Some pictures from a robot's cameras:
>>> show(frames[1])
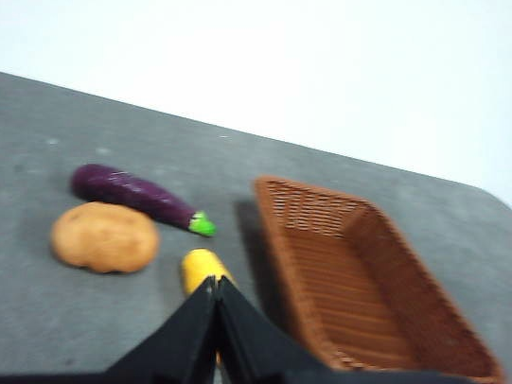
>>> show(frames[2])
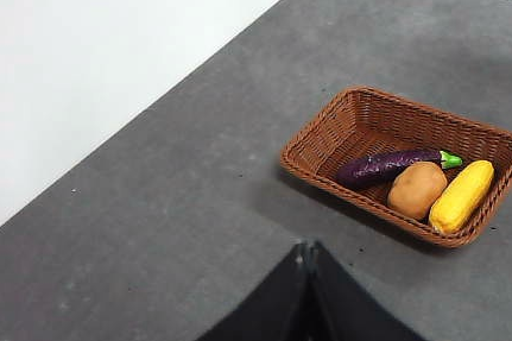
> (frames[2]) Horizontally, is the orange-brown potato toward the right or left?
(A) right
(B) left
A
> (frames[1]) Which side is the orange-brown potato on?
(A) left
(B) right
A
